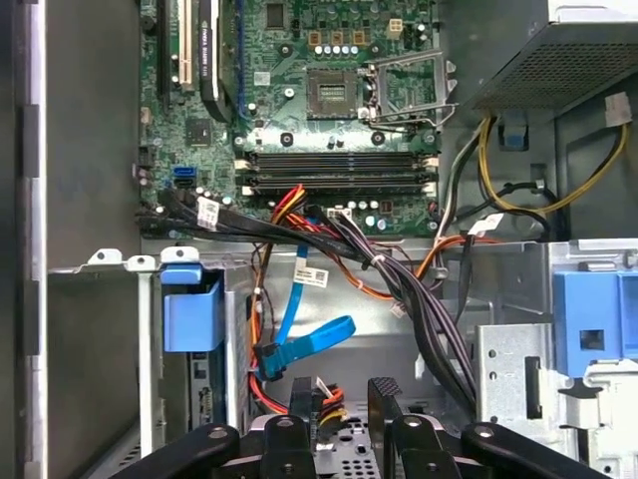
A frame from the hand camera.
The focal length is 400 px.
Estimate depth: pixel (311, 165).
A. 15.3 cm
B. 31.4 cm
B
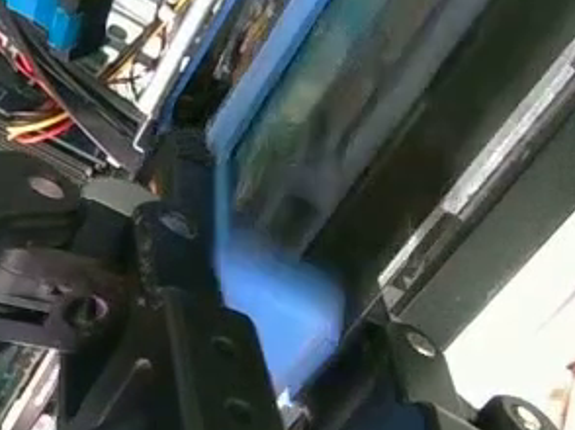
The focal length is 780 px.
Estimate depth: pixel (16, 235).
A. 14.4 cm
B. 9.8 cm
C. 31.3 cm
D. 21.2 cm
B
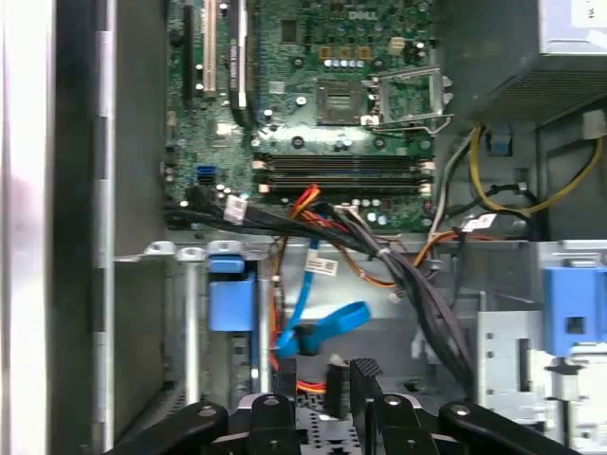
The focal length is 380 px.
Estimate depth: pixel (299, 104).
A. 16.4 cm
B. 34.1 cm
B
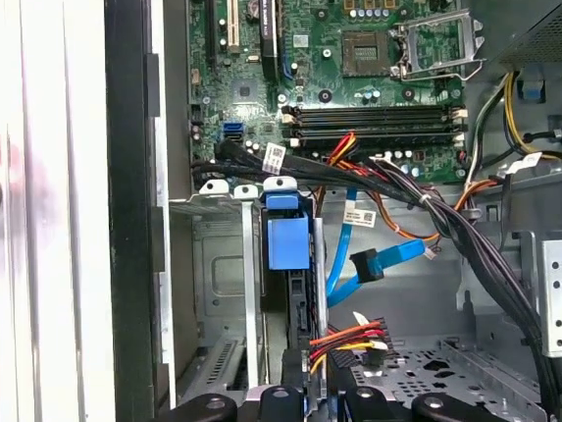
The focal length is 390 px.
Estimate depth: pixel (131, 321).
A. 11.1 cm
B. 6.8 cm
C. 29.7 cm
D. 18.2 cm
D
